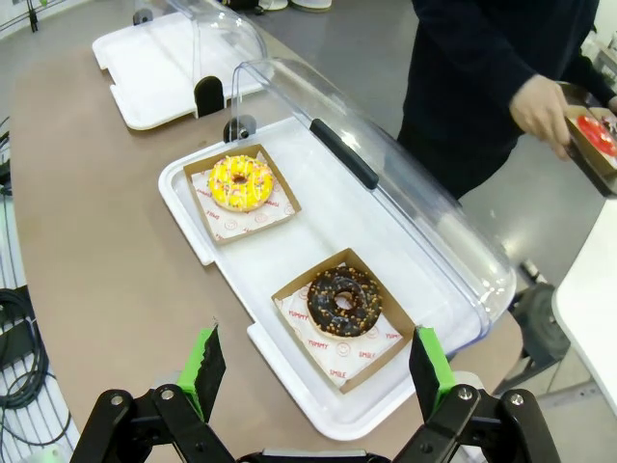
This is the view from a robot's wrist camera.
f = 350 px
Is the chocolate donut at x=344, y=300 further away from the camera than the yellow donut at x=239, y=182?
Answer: no
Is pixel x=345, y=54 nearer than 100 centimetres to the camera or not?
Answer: no
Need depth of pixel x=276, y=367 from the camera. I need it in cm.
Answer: 38.0 centimetres
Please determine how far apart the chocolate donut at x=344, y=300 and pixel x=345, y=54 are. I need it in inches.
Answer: 102.4 inches
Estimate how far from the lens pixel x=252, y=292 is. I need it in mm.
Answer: 436 millimetres
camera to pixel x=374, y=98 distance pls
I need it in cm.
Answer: 224.4 centimetres
